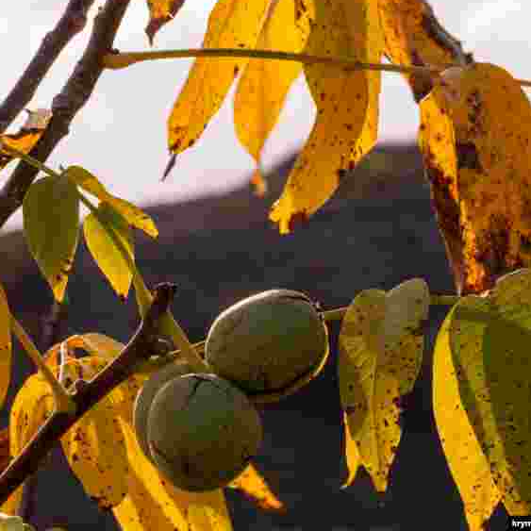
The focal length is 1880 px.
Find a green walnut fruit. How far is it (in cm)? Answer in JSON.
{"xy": [269, 343], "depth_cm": 73.7}
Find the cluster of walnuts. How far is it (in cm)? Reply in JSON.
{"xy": [230, 391], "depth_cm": 73.4}
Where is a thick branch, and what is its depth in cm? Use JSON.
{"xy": [83, 404], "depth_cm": 72.3}
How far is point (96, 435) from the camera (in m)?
0.812
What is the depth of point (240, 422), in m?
0.731
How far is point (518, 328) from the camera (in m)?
0.676
